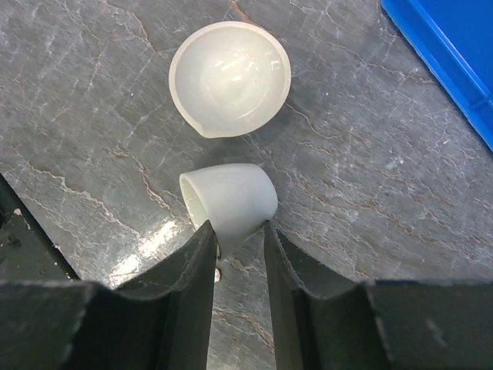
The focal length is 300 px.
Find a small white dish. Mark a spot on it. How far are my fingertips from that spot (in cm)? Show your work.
Where the fingertips would meet: at (241, 228), depth ≈ 14.9 cm
Small white dish: at (229, 71), depth ≈ 17.0 cm
Ahead = object depth − fingertip depth = 17.0 − 14.9 = 2.1 cm
Right of the fingertips ≈ -0.7 cm
Down from the fingertips ≈ -8.5 cm
Straight-line distance = √(ahead² + right² + down²) = √(2.1² + (-0.7)² + (-8.5)²) = 8.8 cm
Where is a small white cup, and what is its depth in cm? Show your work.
Location: (232, 196)
Edge pixels: (207, 167), (253, 233)
Size in the image = √((253 − 207)² + (233 − 167)²) = 80 px
True size ≈ 3.9 cm
Distance = focal length × true size ÷ size in the image = 300 × 3.9 ÷ 80 = 14.6 cm
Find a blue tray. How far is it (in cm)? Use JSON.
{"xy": [449, 32], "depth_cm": 15.2}
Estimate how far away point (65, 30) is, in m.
0.198
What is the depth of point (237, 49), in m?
0.168
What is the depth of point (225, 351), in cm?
16.1
